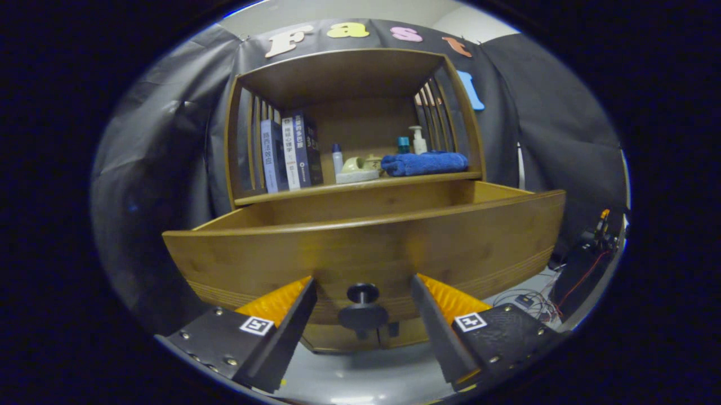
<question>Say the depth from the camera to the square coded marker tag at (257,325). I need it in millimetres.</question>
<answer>60 millimetres.</answer>
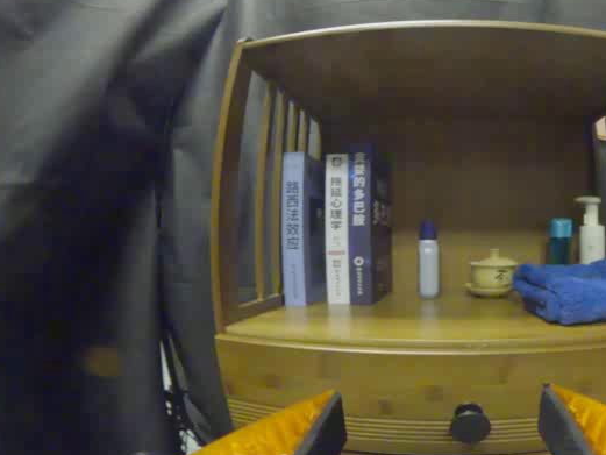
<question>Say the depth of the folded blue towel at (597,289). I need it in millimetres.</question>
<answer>303 millimetres.</answer>
